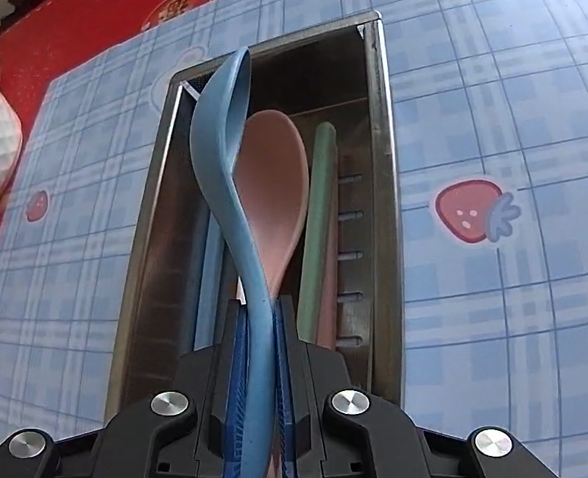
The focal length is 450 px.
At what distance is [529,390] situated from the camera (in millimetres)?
121

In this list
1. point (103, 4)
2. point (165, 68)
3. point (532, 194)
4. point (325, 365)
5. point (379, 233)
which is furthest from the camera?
point (103, 4)

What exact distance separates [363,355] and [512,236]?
0.064 meters

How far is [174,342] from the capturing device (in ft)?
0.534

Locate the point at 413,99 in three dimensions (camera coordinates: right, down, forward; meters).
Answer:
(0.050, -0.056, 0.177)

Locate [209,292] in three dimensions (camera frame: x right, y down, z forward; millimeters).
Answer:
(-33, 22, 178)

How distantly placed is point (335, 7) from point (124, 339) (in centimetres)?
19.1

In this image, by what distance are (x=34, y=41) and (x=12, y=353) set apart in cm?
37.0

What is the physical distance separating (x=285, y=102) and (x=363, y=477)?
0.519ft

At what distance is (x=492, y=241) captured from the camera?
0.470ft

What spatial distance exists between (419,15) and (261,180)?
0.371 ft

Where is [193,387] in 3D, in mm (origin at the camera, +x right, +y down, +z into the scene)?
(-20, 30, 87)

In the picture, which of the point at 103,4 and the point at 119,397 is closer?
the point at 119,397

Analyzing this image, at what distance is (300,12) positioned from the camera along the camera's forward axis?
229mm

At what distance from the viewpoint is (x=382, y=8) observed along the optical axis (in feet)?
0.672

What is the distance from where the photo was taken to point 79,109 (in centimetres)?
29.6

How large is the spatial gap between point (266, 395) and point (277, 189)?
84 millimetres

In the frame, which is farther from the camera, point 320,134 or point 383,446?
point 320,134

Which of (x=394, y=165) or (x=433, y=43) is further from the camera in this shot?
(x=433, y=43)

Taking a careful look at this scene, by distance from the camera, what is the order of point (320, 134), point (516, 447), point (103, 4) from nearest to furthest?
point (516, 447)
point (320, 134)
point (103, 4)

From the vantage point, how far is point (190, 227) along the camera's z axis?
18.1 cm

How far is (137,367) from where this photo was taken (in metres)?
0.143

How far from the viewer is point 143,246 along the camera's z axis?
155mm
